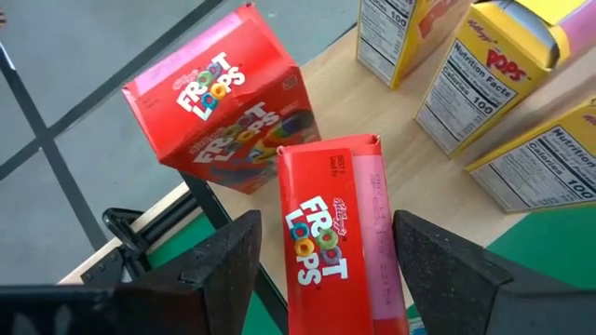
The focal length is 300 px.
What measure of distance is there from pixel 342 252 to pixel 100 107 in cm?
175.7

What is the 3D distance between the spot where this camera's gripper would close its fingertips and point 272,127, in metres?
0.070

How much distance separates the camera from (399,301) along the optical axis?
9.6cm

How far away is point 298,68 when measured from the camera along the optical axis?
127mm

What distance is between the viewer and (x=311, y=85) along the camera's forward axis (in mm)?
249

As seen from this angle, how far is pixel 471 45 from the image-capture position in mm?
129

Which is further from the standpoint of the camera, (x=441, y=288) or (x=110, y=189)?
(x=110, y=189)

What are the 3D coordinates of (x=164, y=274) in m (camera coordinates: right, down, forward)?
(-0.028, 0.021, 0.062)

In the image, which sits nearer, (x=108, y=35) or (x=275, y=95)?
(x=275, y=95)

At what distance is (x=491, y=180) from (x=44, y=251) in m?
1.804

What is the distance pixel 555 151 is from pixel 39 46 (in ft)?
7.410

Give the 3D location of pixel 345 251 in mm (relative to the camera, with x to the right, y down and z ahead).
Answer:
(15, 26, 98)

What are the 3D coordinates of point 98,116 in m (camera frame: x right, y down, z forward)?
(-1.004, -0.267, 1.483)

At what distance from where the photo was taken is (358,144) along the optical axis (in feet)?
0.355

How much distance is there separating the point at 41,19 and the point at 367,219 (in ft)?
7.617

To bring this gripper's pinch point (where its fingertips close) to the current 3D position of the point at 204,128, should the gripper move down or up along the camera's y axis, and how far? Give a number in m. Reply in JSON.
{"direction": "up", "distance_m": 0.036}

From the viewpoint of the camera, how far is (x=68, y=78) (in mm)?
1565

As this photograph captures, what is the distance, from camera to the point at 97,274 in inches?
15.27

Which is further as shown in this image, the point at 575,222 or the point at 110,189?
the point at 110,189

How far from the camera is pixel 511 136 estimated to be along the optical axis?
219 millimetres

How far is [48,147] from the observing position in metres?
1.493

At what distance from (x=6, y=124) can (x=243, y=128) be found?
2.071 meters

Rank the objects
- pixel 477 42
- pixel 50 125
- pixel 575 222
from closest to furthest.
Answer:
pixel 477 42, pixel 575 222, pixel 50 125

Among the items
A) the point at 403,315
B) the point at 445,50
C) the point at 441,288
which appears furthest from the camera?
the point at 445,50

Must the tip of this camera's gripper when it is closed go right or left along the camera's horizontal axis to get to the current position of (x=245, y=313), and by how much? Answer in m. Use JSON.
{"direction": "left", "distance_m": 0.026}

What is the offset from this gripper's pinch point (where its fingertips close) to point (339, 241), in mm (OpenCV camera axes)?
(3, 4, -11)

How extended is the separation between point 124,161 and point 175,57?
1489mm
